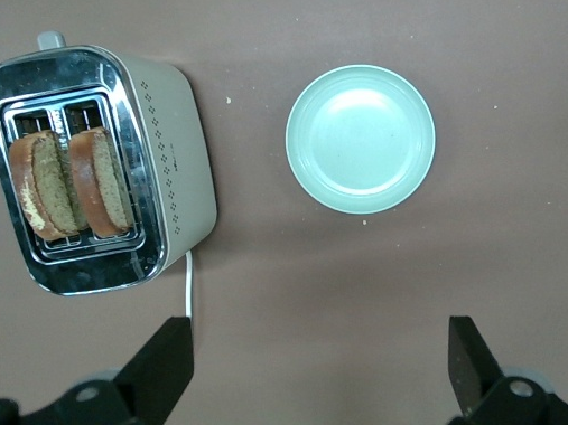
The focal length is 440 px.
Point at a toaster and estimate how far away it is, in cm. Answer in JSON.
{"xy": [68, 90], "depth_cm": 41.6}
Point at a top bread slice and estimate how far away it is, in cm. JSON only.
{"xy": [98, 181], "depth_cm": 39.7}
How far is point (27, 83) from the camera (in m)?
0.416
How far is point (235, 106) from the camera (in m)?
0.597
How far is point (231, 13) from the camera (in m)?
0.583
